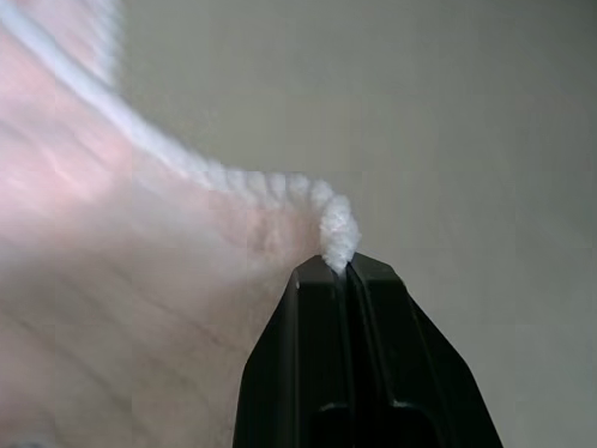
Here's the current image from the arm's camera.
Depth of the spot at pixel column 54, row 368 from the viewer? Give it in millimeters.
Approximately 99 millimeters
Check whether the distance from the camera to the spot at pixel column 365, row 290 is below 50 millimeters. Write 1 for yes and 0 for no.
0
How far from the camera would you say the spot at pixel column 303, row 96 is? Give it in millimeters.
Approximately 160 millimeters
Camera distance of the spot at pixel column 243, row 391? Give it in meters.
Approximately 0.065 meters
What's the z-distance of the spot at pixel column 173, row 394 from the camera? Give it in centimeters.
Approximately 9.5 centimeters
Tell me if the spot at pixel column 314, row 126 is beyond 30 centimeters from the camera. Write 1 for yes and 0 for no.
0
